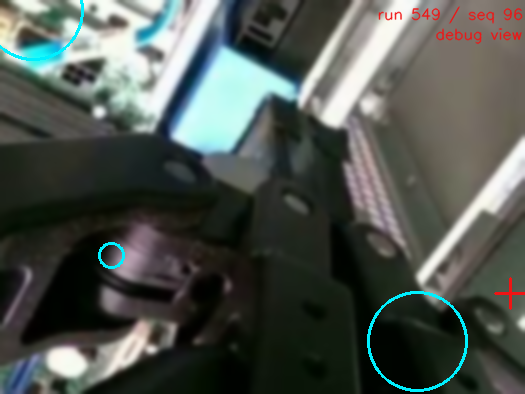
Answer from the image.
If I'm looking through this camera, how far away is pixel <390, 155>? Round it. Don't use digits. thirty centimetres
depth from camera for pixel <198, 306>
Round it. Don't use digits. eleven centimetres
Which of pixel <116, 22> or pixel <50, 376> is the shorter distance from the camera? pixel <116, 22>
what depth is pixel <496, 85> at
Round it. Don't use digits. twenty-five centimetres
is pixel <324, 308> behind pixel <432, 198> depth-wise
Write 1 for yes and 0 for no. 0
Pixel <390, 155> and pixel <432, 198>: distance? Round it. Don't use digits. four centimetres
